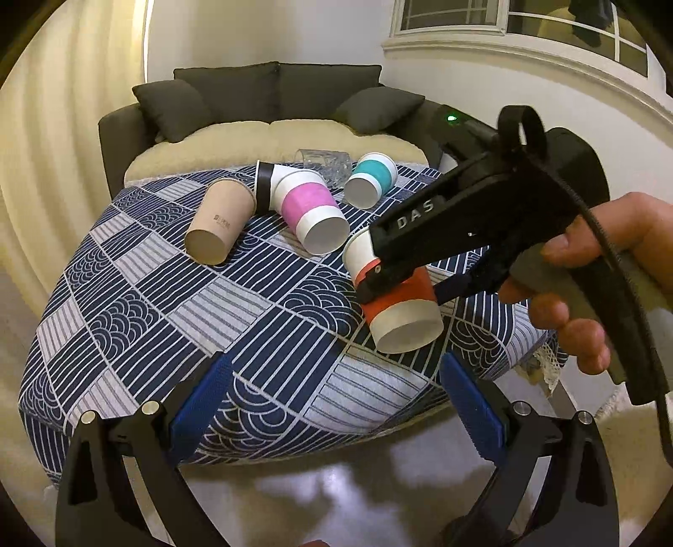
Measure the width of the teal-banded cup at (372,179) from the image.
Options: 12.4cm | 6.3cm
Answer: 6.3cm
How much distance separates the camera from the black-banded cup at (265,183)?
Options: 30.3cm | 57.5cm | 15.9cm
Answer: 30.3cm
